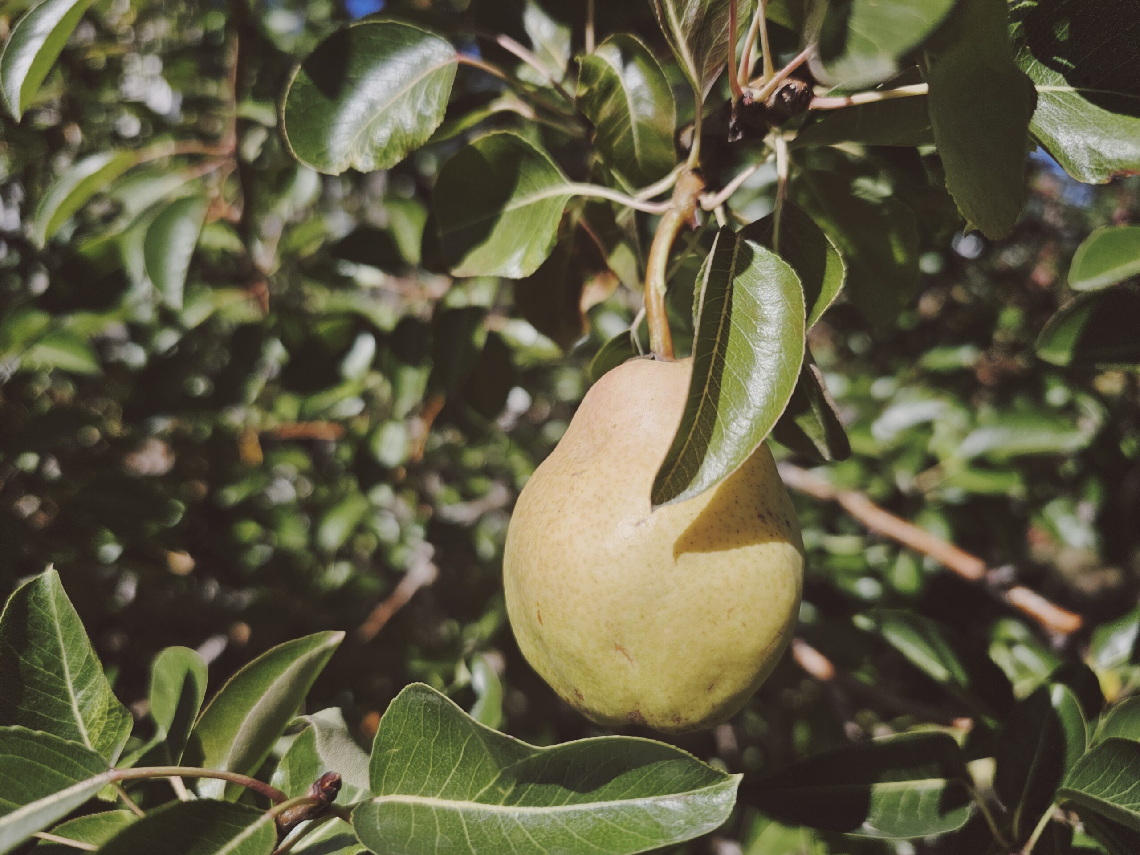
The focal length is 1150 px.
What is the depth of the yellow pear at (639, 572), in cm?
24.4
